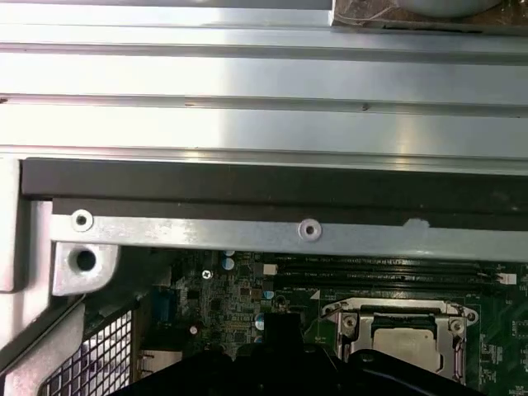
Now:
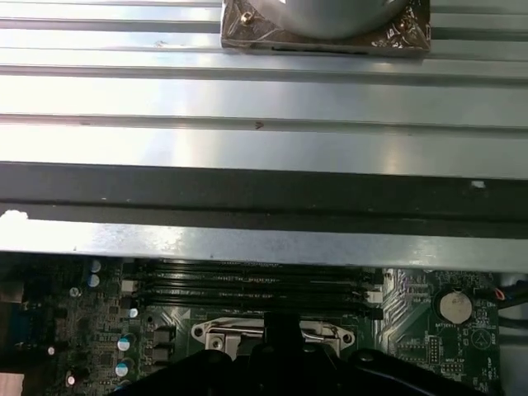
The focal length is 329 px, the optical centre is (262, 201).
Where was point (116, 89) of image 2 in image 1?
[223, 69]
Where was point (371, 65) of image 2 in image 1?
[482, 44]
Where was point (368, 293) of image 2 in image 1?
[500, 275]
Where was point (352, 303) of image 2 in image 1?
[477, 283]
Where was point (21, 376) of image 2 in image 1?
[179, 353]
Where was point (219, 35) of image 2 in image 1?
[329, 11]
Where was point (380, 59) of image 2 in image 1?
[494, 38]
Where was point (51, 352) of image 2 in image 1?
[193, 331]
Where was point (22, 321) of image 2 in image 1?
[161, 302]
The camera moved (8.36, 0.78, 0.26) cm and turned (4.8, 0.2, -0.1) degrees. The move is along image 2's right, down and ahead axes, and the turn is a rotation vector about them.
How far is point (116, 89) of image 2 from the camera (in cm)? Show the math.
Same point in image 1: (223, 69)
Lens distortion: small
Corrected for the turn = (223, 69) rotated by (-4.8, -0.2, 0.1) degrees = (223, 100)
Disparity in x = 223 − 116 = 107 px
Pixels from centre = 223 − 262 = -39 px
Depth = (focal length × move right − pixels from centre × move ahead) / disparity = (329 × 8.36 − (-39) × 0.26) / 107 = (2750.44 − (-10.14)) / 107 = 2760.58 / 107 = 25.8 cm
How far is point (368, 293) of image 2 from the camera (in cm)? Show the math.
Same point in image 1: (500, 275)
Lens distortion: small
Corrected for the turn = (500, 275) rotated by (-4.8, -0.2, 0.1) degrees = (504, 305)
Disparity in x = 504 − 368 = 136 px
Pixels from centre = 504 − 262 = 242 px
Depth = (focal length × move right − pixels from centre × move ahead) / disparity = (329 × 8.36 − 242 × 0.26) / 136 = (2750.44 − 62.92) / 136 = 2687.52 / 136 = 19.8 cm
